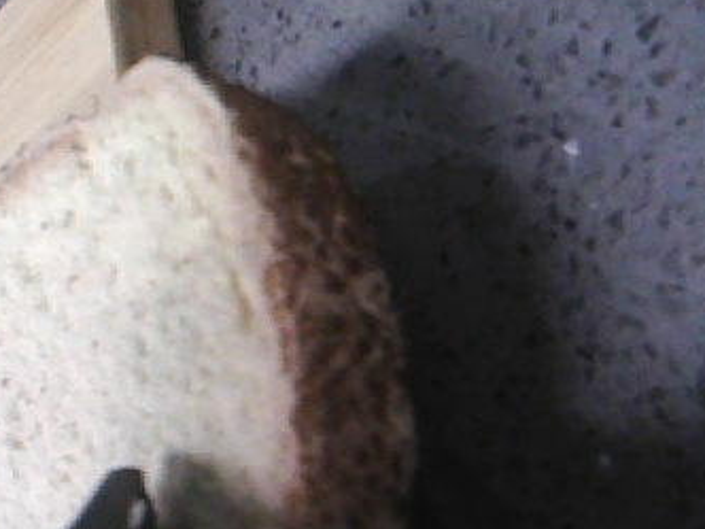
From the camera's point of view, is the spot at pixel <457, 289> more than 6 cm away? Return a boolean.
True
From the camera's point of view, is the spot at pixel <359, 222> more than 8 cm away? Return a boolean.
True
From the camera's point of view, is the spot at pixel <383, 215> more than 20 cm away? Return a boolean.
False
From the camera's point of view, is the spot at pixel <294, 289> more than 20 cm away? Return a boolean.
False
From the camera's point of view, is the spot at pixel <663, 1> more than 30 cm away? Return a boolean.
False
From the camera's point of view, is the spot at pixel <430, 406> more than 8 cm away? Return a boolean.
True
